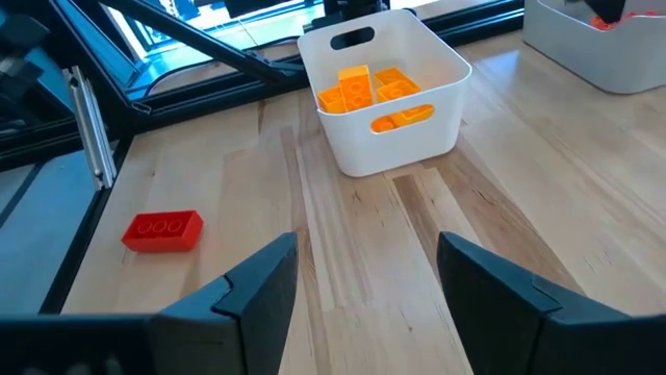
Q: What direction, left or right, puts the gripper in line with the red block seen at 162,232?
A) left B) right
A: A)
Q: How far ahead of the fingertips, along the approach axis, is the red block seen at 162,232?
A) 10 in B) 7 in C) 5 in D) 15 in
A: B)
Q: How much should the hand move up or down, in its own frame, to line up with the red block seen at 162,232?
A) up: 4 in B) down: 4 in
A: B)
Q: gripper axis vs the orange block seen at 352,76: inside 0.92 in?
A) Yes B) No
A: B)
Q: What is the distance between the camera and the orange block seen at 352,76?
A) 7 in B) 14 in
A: B)
